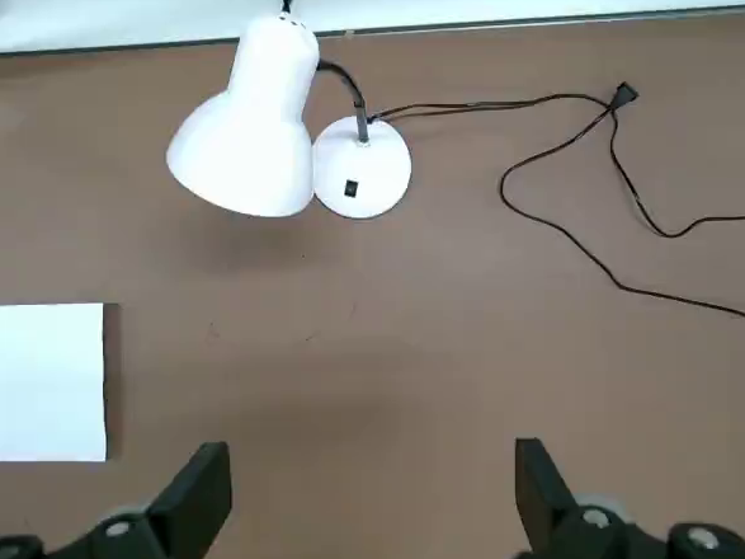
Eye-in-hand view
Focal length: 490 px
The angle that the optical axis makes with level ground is 86 deg.
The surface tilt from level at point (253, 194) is 35 deg.
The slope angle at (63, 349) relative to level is 1 deg.
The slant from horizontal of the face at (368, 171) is 11 deg.
